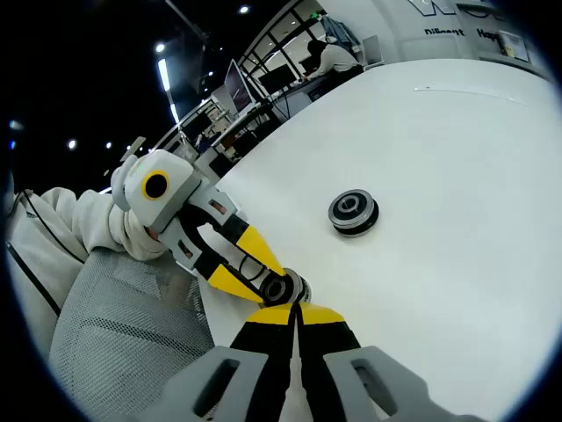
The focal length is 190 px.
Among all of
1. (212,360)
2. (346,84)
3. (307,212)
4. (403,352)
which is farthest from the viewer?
(346,84)

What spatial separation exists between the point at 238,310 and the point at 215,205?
108mm

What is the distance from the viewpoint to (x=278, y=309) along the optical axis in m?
0.094

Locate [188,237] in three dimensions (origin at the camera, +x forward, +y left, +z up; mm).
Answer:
(156, 95, -21)

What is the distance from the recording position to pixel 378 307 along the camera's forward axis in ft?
0.332

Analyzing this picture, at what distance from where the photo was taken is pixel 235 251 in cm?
24.1

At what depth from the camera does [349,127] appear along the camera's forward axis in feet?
1.001

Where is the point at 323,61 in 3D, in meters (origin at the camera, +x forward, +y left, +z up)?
(1.462, -0.365, 1.666)

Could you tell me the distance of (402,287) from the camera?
9.9 centimetres

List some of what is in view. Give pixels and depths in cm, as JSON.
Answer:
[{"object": "wheel", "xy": [283, 287], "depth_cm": 13.1}]

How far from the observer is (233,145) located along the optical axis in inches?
139.47

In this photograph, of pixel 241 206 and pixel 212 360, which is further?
pixel 241 206

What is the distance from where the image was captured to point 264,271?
0.609ft

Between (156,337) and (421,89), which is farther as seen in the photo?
(421,89)

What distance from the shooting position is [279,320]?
8.4 centimetres

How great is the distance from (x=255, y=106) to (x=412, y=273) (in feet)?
2.482

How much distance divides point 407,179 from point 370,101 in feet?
1.039

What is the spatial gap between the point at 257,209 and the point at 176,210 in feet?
0.440
